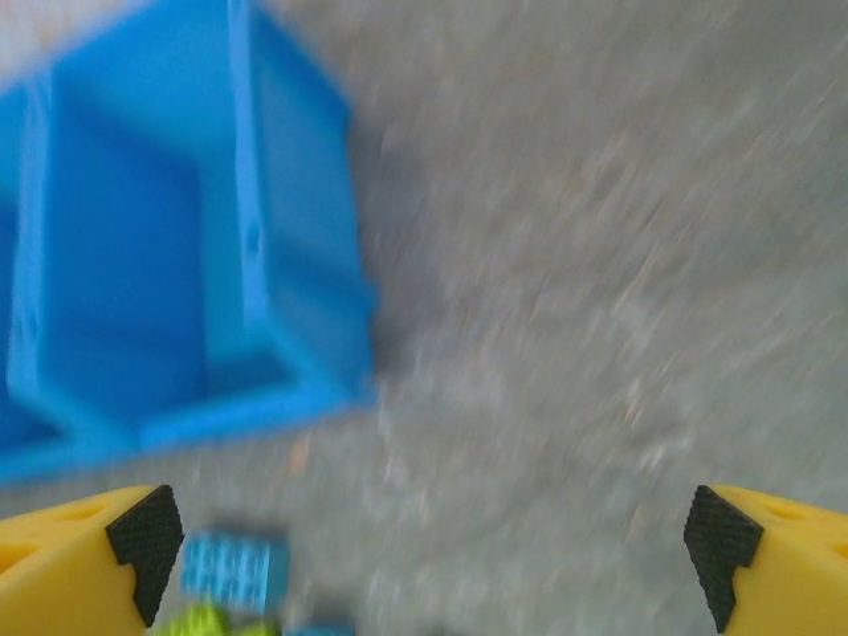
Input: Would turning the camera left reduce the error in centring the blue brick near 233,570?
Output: yes
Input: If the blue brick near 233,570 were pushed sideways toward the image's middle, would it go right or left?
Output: right
